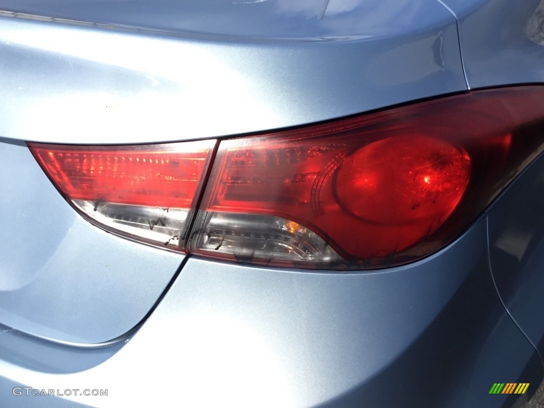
Q1. What's the depth to the tail light housing @ (131, 186)? Roughly is fine.
A1. approx. 102 cm

